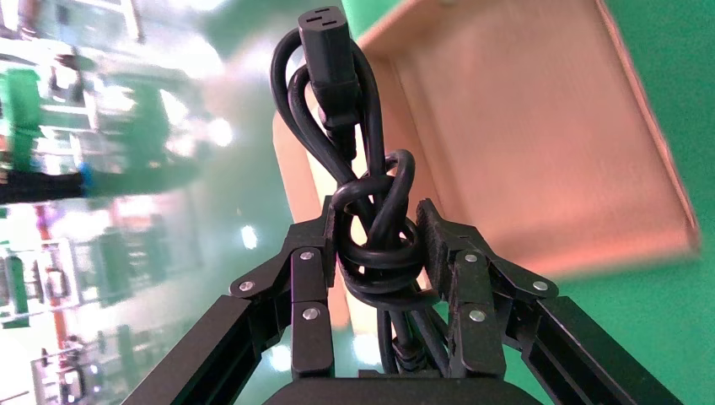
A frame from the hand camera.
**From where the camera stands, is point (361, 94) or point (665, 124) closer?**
point (361, 94)

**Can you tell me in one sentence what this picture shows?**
A black gripper is holding a bundled black power cord over a green surface with an open cardboard-colored box on it.

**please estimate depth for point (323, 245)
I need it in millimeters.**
131

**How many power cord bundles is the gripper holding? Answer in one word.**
One

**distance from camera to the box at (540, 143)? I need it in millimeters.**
297

